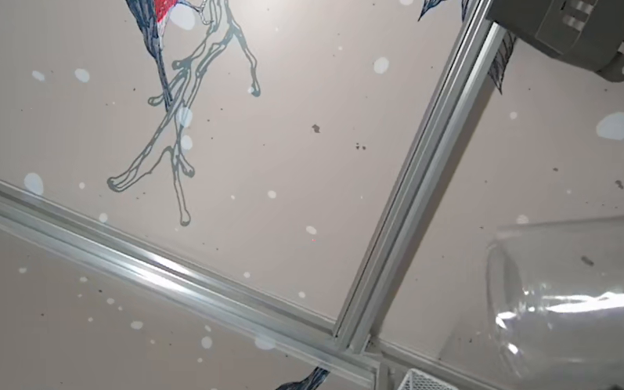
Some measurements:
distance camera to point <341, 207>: 24.7 inches
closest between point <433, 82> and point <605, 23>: Point <605, 23>
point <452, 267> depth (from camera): 25.1 inches
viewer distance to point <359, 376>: 26.3 inches
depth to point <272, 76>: 22.9 inches
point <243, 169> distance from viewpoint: 24.7 inches
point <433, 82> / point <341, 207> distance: 6.8 inches
